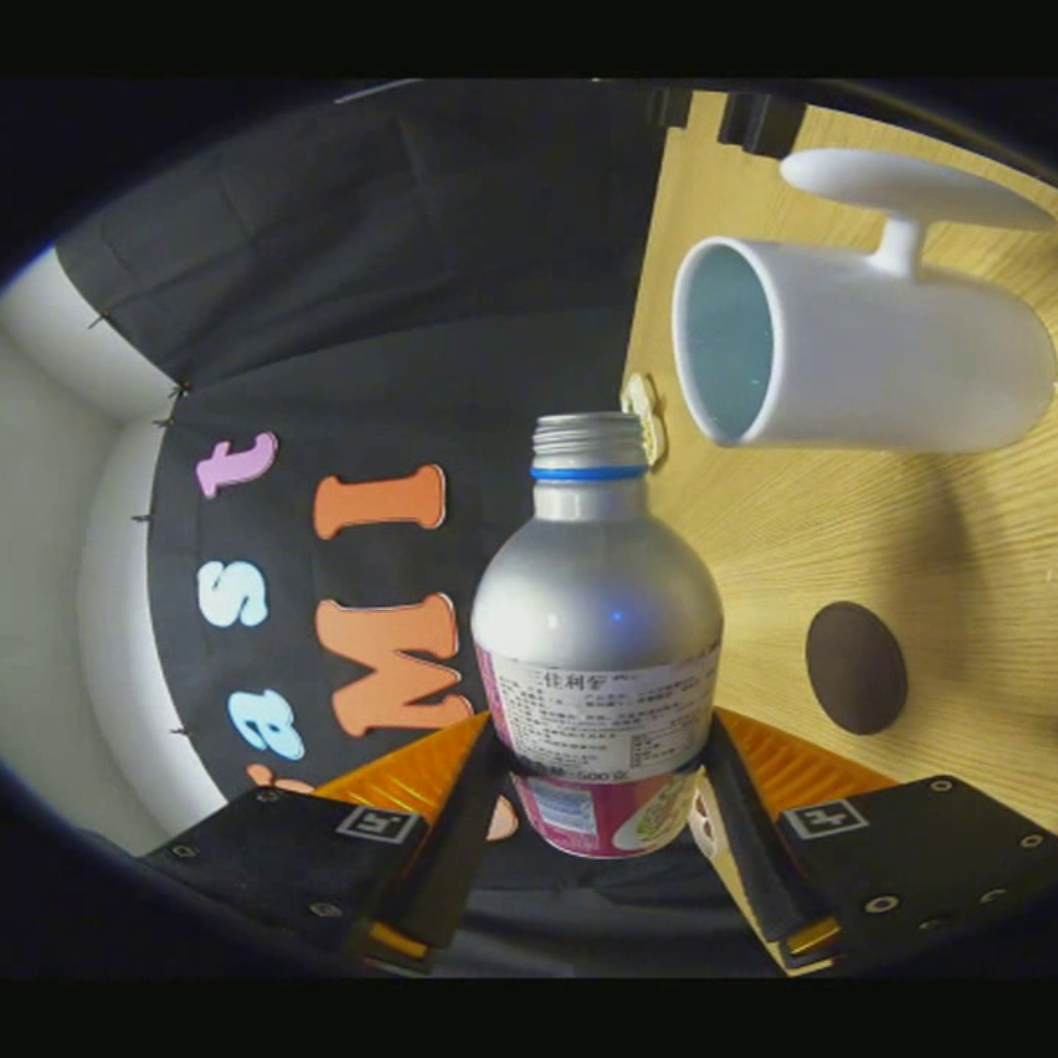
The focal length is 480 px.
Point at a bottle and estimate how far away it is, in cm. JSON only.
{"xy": [598, 619], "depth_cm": 9.6}
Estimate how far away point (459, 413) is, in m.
0.76
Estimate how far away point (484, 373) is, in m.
0.76
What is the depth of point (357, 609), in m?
0.75
